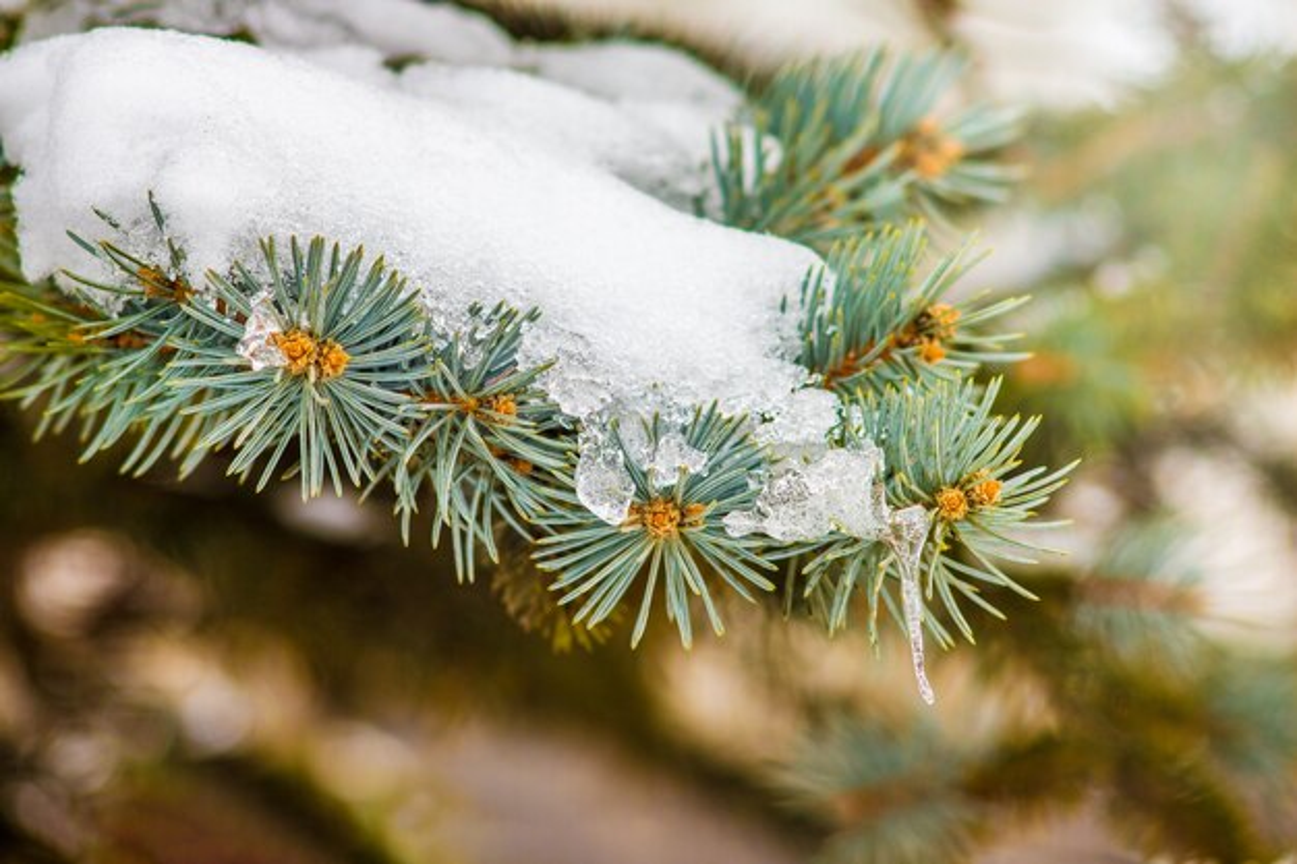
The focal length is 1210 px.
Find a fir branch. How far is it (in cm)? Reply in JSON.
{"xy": [860, 148], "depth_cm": 24.0}
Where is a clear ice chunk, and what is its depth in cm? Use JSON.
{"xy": [910, 587], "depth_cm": 17.3}
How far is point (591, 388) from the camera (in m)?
0.184
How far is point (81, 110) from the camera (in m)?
0.182
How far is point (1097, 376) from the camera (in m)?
0.308
